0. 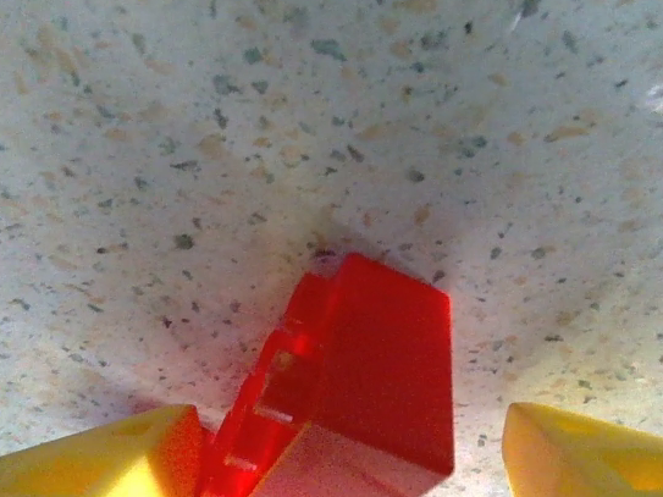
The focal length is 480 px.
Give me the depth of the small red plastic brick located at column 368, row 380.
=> 6.2 cm
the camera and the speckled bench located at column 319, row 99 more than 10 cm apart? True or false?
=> False
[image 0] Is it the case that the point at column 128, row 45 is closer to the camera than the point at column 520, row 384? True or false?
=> True
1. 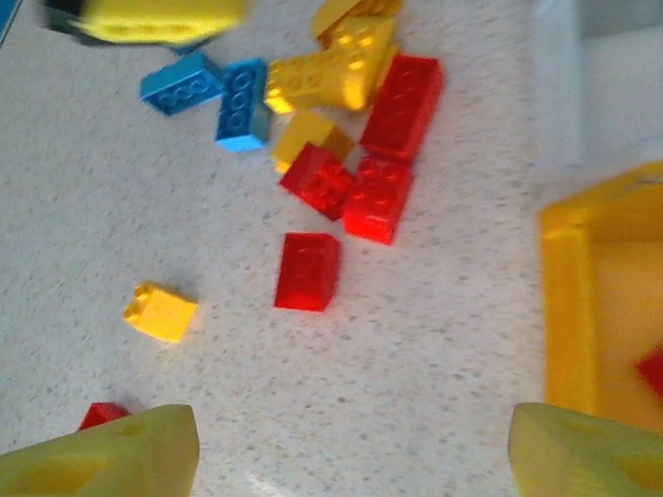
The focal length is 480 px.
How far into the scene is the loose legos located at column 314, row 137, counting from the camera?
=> 29.9 cm
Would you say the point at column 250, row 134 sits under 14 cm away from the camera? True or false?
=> False
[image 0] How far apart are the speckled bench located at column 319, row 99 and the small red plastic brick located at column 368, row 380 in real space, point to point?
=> 3.7 cm
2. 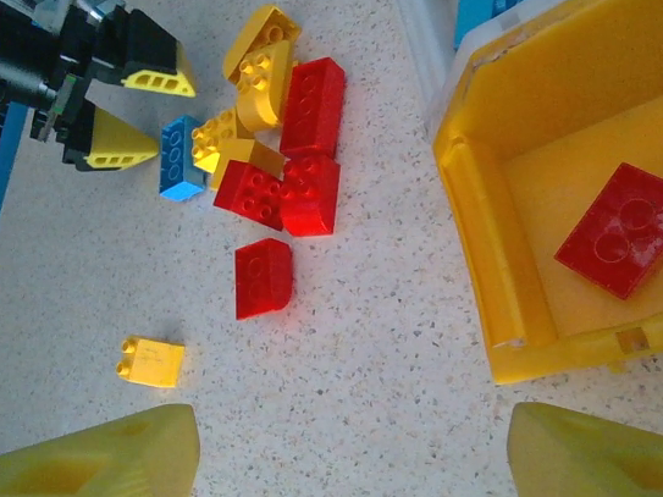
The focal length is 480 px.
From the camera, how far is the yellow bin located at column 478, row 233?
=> 20.7 cm
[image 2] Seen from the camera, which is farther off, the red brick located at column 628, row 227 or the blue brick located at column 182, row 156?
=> The blue brick
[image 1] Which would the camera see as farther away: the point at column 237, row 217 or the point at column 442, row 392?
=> The point at column 237, row 217
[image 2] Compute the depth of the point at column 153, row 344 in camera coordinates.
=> 35.0 cm
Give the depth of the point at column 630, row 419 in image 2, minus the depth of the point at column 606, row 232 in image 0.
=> 12.2 cm
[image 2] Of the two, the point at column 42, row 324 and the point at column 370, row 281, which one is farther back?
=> The point at column 42, row 324
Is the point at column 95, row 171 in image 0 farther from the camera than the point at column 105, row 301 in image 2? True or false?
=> False
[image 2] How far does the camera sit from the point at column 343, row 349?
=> 27.9 cm
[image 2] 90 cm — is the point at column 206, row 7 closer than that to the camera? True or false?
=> True
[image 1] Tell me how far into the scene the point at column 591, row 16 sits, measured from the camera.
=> 24.9 cm
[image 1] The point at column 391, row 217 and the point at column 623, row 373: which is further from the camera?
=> The point at column 391, row 217
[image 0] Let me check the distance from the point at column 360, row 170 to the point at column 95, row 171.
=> 4.3 cm
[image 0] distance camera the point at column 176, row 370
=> 10.8 cm
